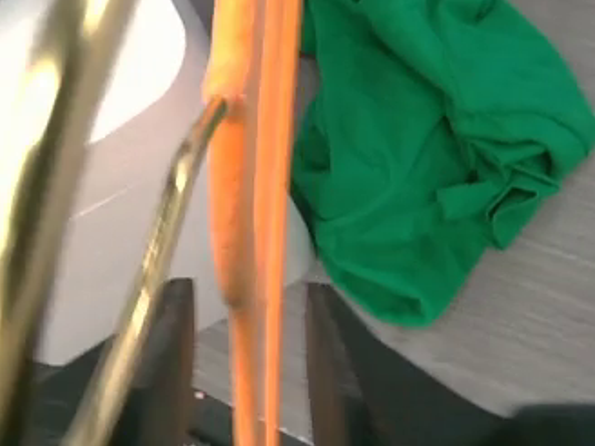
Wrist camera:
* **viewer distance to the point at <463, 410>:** 8.1cm
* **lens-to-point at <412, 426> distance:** 7.3cm
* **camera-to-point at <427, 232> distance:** 48.1cm
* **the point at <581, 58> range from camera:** 52.1cm
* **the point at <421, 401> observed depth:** 8.3cm
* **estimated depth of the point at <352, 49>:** 49.8cm
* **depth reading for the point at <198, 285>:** 43.5cm
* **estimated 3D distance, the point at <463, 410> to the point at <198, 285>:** 36.3cm
